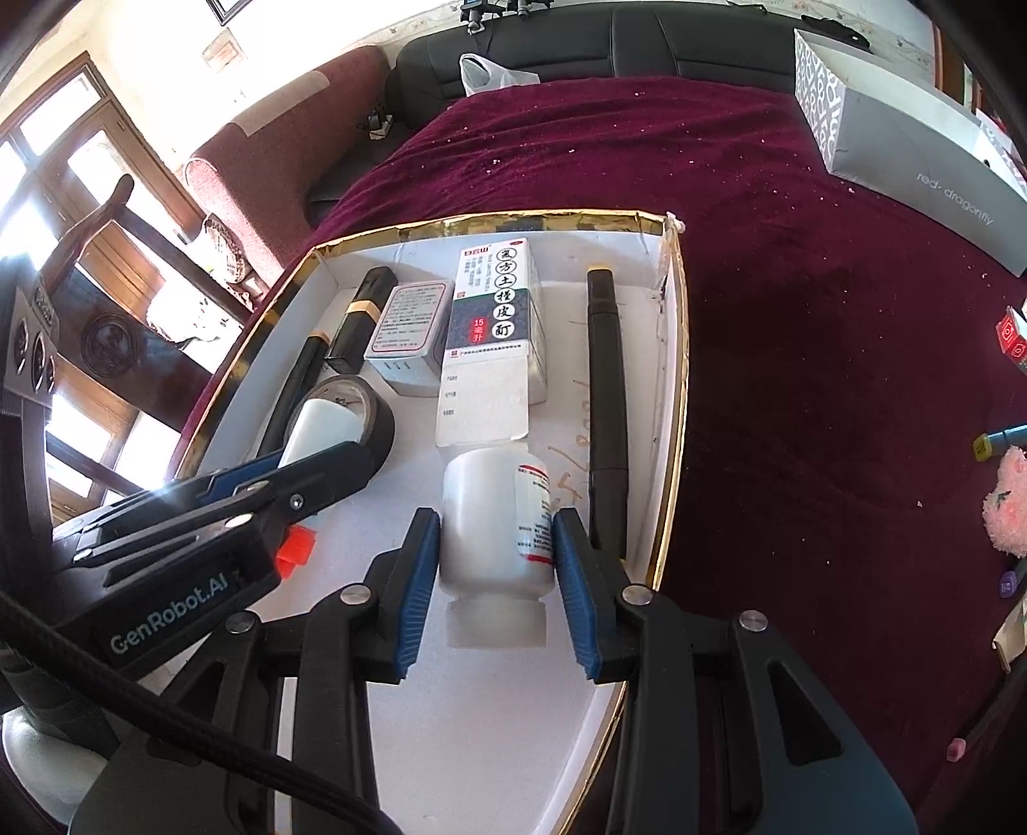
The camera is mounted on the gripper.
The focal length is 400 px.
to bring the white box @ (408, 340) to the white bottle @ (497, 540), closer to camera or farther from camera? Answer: Closer.
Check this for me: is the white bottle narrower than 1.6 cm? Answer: Nope.
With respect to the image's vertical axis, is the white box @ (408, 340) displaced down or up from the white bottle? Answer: Up.
